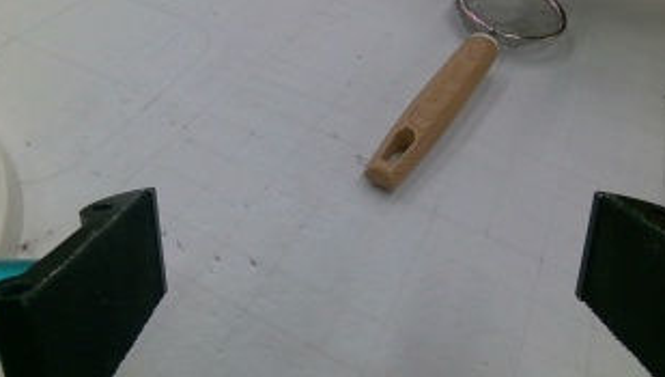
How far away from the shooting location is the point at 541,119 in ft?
0.86

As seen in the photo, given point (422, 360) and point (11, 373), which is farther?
point (422, 360)

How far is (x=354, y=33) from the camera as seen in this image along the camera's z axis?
0.30 metres

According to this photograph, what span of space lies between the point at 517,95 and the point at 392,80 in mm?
74

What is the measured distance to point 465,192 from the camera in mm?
221

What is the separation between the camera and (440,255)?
0.646 feet

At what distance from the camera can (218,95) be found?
24.9cm

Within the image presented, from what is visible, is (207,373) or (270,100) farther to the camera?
(270,100)

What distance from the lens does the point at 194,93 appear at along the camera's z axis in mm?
248

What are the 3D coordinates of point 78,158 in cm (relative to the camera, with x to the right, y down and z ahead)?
(-11.7, -1.4, 21.2)

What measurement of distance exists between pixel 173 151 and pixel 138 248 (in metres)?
0.14

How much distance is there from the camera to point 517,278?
0.635ft

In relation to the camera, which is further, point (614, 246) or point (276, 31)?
point (276, 31)

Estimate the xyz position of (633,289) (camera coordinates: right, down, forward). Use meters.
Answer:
(0.056, 0.019, 0.087)

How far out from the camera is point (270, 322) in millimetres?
171

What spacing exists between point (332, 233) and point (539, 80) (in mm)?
175

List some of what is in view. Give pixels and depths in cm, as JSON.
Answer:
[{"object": "strainer", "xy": [470, 63], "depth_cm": 25.4}]

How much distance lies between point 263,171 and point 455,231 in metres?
0.09
